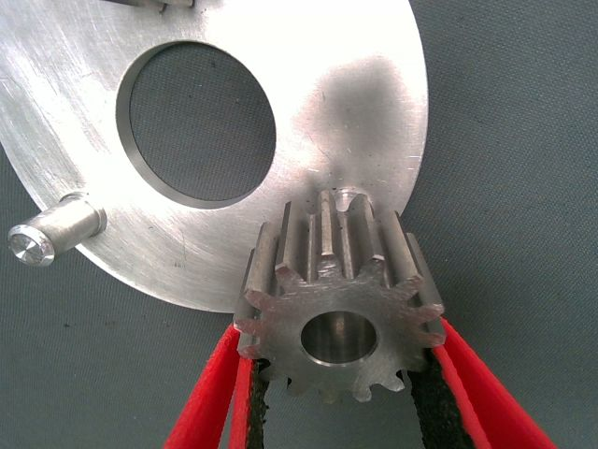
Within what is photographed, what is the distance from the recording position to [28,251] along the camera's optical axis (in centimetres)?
10.1

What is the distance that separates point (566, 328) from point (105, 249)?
0.17 meters

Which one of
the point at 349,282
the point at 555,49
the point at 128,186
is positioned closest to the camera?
the point at 349,282

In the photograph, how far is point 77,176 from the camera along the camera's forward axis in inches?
4.64

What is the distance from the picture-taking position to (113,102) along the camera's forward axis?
106mm

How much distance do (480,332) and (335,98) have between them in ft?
0.33

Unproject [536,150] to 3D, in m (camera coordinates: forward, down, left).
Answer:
(0.105, -0.024, -0.069)

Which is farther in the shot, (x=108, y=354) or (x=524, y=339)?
(x=108, y=354)

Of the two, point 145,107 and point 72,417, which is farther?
point 72,417

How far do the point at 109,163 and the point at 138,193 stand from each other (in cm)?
1.3

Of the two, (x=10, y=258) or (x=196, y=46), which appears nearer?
(x=196, y=46)

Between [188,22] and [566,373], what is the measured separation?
0.18m

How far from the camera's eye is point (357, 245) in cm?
7.1

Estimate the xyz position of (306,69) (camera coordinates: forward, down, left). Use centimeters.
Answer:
(9.6, -4.3, -0.1)

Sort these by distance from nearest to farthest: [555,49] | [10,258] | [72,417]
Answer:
[555,49] → [10,258] → [72,417]

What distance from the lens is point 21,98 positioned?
4.25 inches

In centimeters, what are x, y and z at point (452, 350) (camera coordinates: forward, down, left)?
(7.3, 2.4, -3.1)

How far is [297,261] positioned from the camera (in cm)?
6.8

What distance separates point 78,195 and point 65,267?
0.138ft

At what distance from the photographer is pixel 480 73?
9.7 centimetres

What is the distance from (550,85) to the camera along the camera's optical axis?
0.320ft

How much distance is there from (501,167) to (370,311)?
71mm

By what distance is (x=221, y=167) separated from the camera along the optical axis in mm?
116
